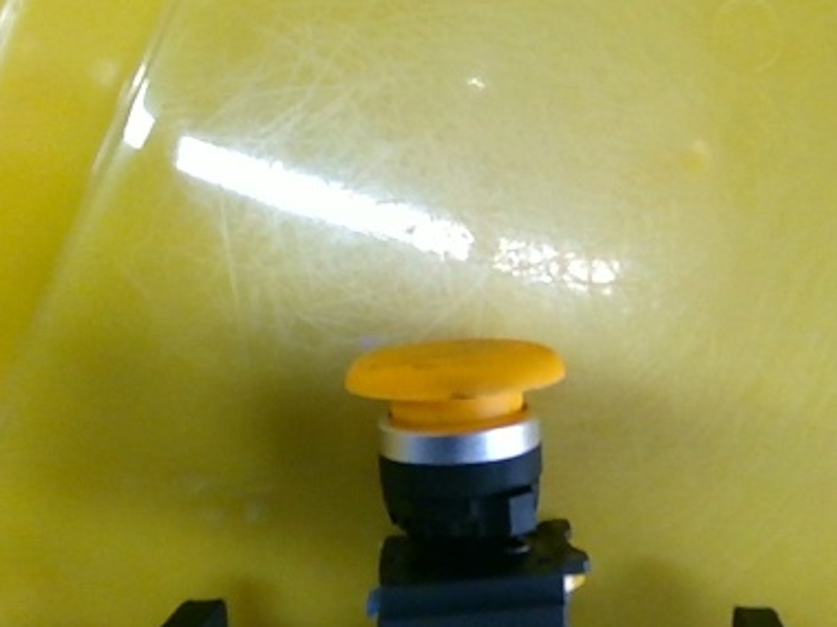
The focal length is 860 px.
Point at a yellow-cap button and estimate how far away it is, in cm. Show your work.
Pixel: (458, 385)
Edges: (345, 386), (548, 386)
Span in the image = 548 - 345 = 203 px
Actual span ≈ 3.5 cm
Distance = focal length · actual span / span in the image = 860 · 3.5 / 203 = 14.8 cm
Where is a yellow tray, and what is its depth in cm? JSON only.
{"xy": [811, 104], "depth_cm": 18.5}
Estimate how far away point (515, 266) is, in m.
0.17
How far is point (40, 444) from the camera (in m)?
0.16
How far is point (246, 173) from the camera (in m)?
0.17
